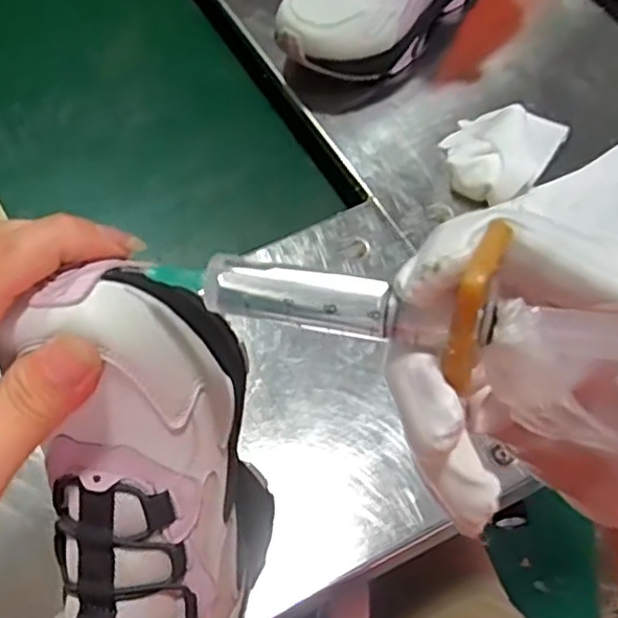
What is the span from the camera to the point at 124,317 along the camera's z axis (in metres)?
0.21

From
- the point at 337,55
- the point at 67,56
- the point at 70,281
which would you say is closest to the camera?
the point at 70,281

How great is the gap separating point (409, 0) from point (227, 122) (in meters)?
0.17

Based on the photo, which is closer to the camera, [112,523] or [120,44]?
[112,523]

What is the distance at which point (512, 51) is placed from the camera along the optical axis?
0.64 m

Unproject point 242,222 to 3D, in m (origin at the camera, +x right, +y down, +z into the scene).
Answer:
(-0.056, -0.068, 0.575)

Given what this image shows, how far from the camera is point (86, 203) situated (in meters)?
0.58

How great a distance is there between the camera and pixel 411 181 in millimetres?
562

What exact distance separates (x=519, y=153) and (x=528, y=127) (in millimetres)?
33

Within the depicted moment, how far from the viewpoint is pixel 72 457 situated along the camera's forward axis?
0.793 feet

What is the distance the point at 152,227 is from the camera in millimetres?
571

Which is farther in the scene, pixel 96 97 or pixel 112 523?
pixel 96 97

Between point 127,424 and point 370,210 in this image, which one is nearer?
point 127,424

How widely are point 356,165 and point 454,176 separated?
7.6 cm

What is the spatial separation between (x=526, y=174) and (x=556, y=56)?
14.6 cm

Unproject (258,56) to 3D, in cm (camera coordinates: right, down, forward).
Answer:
(-4.6, -21.4, 63.4)

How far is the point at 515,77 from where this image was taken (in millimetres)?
629

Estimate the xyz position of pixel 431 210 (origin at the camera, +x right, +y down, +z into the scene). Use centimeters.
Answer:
(9.0, -7.1, 55.0)

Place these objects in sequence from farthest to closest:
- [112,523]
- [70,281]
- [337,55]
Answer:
[337,55]
[112,523]
[70,281]

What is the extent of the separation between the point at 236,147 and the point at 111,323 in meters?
0.42

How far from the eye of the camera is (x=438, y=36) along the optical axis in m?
0.66

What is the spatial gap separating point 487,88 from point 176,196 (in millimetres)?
275

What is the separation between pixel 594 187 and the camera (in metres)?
0.53
